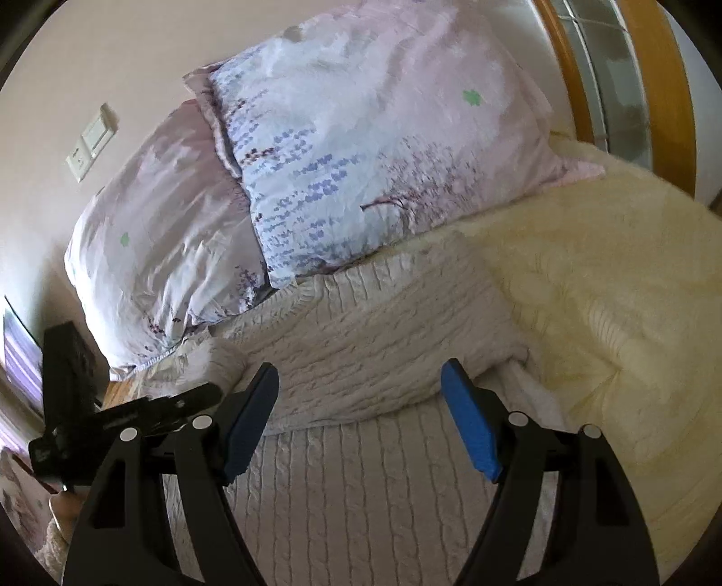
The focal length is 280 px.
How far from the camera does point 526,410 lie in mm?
123

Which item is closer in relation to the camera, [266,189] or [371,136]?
[371,136]

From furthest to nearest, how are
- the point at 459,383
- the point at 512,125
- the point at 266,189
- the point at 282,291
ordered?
the point at 282,291, the point at 266,189, the point at 512,125, the point at 459,383

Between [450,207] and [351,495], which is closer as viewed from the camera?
[351,495]

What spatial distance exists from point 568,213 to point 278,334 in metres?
0.339

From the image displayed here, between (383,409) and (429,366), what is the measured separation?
4.1 cm

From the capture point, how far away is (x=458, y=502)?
105mm

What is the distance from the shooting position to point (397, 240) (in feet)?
0.994

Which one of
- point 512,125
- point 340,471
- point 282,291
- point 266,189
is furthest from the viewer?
point 282,291

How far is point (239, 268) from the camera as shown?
0.347 metres

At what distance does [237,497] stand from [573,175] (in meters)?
0.490

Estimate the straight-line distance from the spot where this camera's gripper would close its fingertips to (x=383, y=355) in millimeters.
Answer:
75

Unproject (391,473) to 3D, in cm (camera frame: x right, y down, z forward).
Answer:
(1.8, 10.3, 13.4)

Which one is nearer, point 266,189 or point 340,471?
point 340,471

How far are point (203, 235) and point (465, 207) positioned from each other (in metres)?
0.339

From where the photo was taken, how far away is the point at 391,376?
0.608 feet

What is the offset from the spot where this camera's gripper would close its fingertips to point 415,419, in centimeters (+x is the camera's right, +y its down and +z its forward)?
(3.2, 4.0, 2.6)

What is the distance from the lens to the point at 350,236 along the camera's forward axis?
0.963 ft

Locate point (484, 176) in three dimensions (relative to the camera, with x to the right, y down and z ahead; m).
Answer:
(0.129, -0.122, 0.251)

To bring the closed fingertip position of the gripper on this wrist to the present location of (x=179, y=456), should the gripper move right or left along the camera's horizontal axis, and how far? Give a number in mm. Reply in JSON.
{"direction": "left", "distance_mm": 50}

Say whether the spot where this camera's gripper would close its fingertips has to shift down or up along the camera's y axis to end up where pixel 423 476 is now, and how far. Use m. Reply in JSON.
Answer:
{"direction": "down", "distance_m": 0.063}

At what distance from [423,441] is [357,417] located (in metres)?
0.050

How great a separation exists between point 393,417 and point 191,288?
12.98 inches

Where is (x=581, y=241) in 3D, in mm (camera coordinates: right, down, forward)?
(203, -48, 191)

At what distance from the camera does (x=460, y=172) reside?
0.251 meters

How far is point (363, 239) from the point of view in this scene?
0.296 metres

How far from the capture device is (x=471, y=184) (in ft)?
0.839
